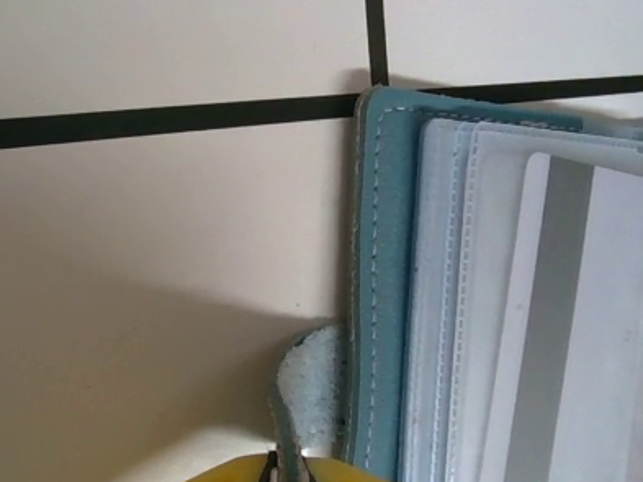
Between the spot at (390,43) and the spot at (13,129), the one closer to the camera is the spot at (13,129).
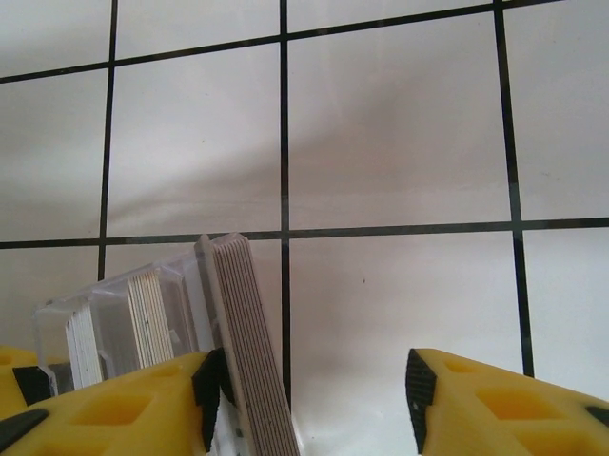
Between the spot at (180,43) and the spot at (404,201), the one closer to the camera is the spot at (404,201).
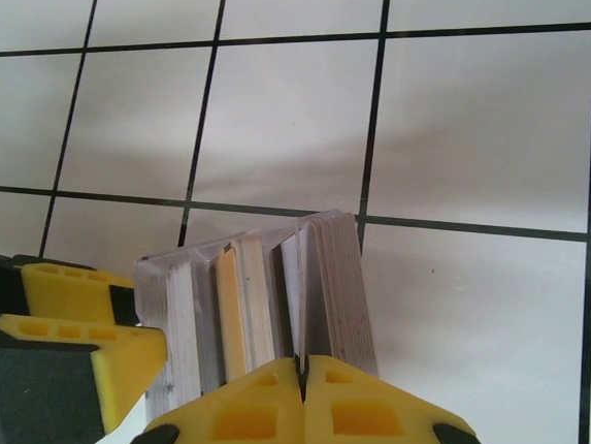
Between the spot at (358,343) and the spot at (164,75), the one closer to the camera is the spot at (358,343).
